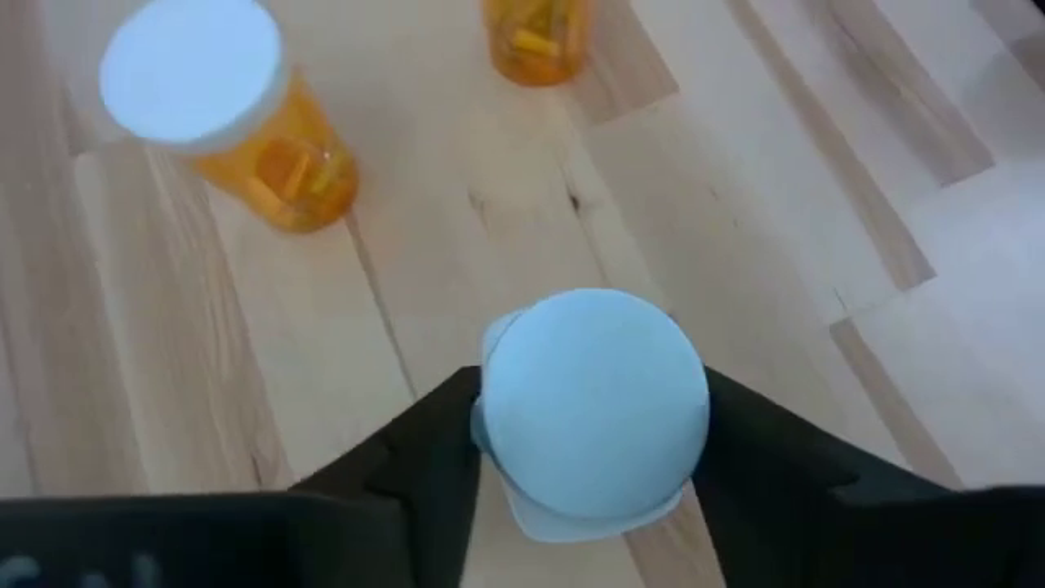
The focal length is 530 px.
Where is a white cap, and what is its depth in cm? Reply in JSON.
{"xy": [193, 79], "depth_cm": 12.8}
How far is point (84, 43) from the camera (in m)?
0.215
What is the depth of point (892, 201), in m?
0.185
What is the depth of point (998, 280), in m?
0.176
